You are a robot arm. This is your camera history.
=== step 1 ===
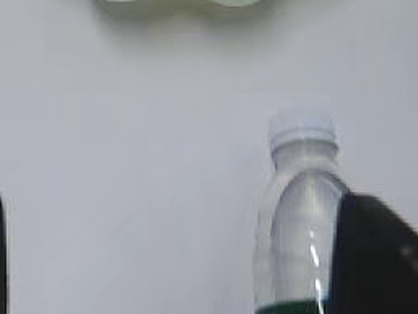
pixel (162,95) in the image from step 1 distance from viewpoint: 17.4 in
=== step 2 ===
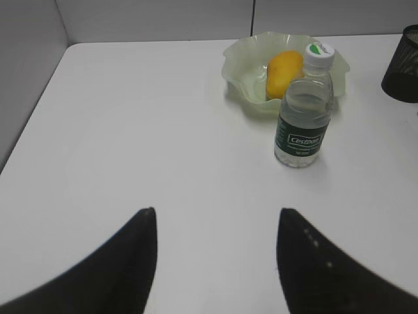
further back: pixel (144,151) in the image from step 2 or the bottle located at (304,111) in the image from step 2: pixel (144,151) in the image from step 2
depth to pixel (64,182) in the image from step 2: 17.4 in
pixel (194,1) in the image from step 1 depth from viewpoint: 18.4 in
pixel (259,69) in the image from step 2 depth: 24.0 in
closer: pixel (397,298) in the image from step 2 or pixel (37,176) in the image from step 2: pixel (397,298) in the image from step 2
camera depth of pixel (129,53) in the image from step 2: 26.3 in
